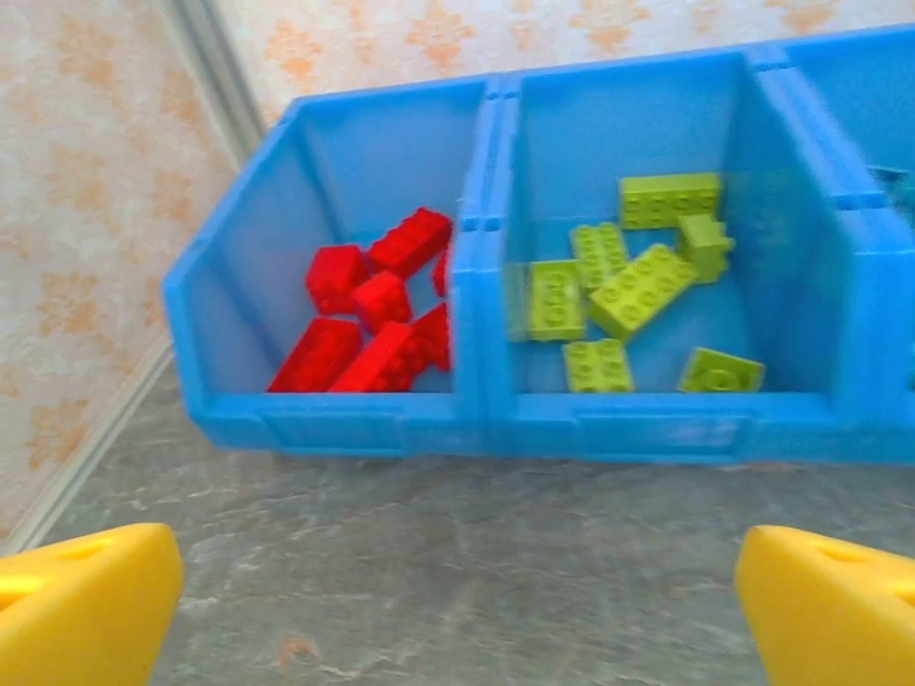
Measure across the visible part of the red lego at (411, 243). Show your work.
True size ≈ 3.5 cm
Edges: (397, 226), (426, 261)
Size in pixels = √((426 − 397)² + (261 − 226)²) = 45 px
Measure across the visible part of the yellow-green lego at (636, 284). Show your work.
True size ≈ 3.3 cm
Edges: (624, 270), (659, 312)
Size in pixels = √((659 − 624)² + (312 − 270)²) = 55 px
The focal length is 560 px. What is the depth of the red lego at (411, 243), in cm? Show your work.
Depth = focal length × true size / size in pixels = 560 × 3.5 / 45 = 43.6 cm
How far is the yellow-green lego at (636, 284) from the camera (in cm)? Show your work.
Depth = focal length × true size / size in pixels = 560 × 3.3 / 55 = 33.6 cm
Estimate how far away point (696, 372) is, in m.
0.287
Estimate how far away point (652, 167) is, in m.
0.390
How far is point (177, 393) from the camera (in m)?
0.376
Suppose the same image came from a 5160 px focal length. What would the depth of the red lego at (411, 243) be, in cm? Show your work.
Depth = focal length × true size / size in pixels = 5160 × 3.5 / 45 = 401.3 cm
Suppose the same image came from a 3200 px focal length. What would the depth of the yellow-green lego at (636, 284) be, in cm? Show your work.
Depth = focal length × true size / size in pixels = 3200 × 3.3 / 55 = 192.0 cm
